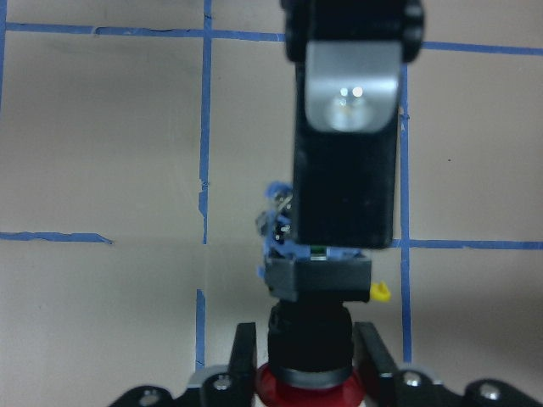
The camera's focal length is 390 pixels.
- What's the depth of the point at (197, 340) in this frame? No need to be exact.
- around 18 in
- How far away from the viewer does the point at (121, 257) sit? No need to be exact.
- around 18 in
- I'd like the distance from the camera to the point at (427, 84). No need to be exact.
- around 19 in
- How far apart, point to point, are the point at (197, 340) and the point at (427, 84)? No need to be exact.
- around 16 in
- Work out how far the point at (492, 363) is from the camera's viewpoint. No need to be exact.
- around 18 in
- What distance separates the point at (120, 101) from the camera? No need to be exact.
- around 18 in
